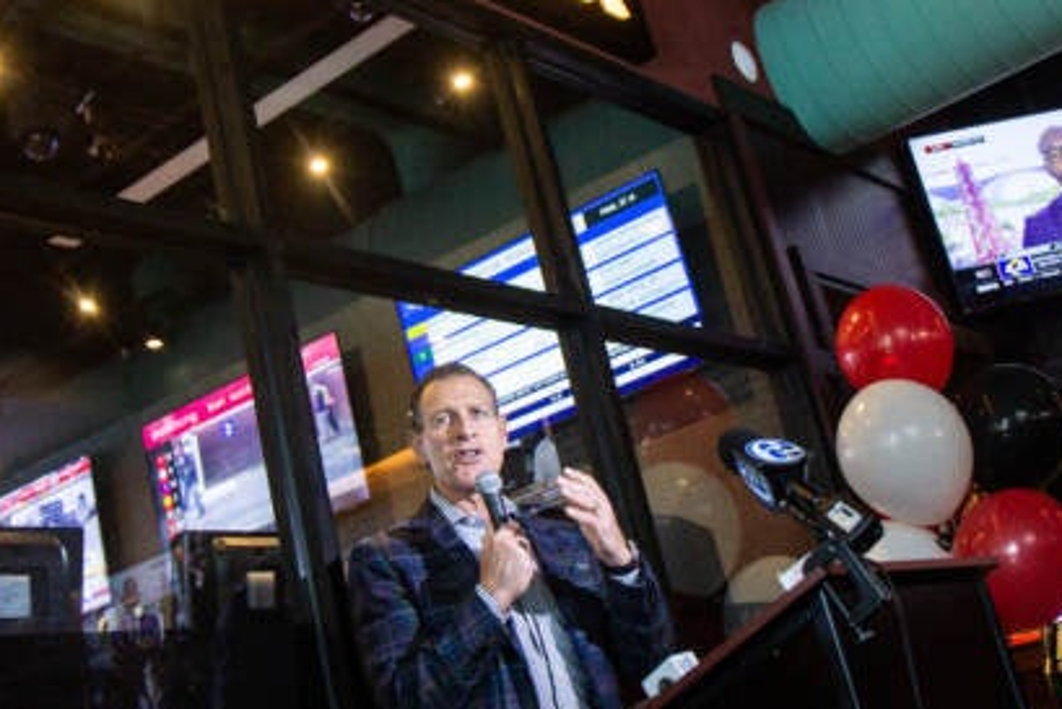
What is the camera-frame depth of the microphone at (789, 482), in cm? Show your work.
Opposite edges: (737, 427), (859, 552)
Physical span across the line of sight ~ 29.7 cm
Apparent span = sqrt((859 - 737)**2 + (552 - 427)**2) = 175 px
Focal length ~ 1430 px
Distance = focal length * physical span / apparent span = 1430 * 29.7 / 175 = 242.7 cm
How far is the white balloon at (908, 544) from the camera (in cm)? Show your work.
Opposite edges: (866, 553), (950, 552)
Physical span across the line of sight ~ 22.9 cm
Apparent span = sqrt((950 - 866)**2 + (553 - 552)**2) = 84 px
Distance = focal length * physical span / apparent span = 1430 * 22.9 / 84 = 389.8 cm
